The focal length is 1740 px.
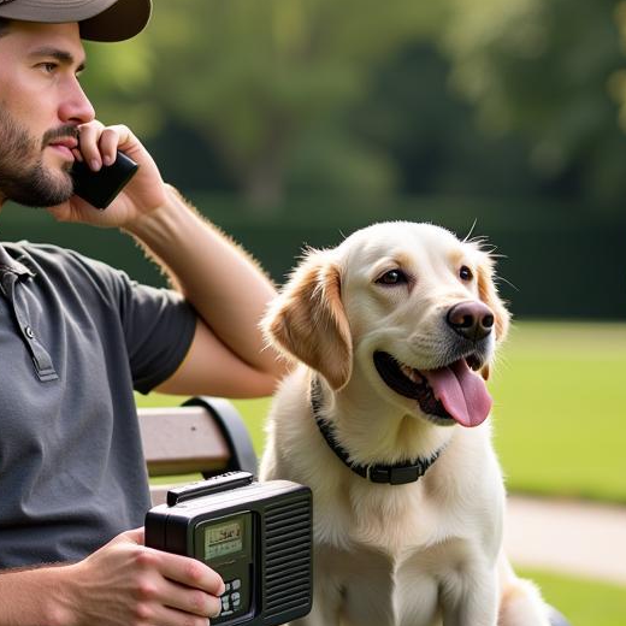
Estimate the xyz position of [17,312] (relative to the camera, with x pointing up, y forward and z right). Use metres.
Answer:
(0.00, 2.94, -0.50)

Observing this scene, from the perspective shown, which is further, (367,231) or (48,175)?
(367,231)

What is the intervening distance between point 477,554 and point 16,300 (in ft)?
3.49

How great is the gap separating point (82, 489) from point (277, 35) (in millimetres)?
44223

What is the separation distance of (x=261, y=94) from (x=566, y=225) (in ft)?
31.3

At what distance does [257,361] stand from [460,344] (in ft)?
1.64

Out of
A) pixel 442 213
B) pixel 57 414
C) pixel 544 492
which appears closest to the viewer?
pixel 57 414

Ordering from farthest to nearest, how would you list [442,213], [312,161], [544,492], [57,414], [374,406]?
[312,161]
[442,213]
[544,492]
[374,406]
[57,414]

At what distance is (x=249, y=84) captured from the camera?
45644 mm

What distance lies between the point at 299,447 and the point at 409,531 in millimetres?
312

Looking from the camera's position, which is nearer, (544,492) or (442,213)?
(544,492)

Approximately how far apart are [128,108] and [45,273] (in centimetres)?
4124

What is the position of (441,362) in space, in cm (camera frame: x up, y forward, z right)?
(-10, 341, 25)

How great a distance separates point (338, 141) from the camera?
49036 mm

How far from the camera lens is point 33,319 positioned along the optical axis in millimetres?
3027

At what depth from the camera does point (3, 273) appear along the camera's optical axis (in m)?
3.01

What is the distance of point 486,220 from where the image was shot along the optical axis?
41002 millimetres

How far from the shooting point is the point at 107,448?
304 cm

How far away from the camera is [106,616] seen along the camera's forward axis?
2.61 m

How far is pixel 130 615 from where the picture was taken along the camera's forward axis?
8.52 ft

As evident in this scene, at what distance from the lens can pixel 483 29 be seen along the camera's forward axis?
41.8 metres

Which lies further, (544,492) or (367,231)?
(544,492)

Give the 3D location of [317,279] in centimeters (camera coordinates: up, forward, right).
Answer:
(7, 356, 1)
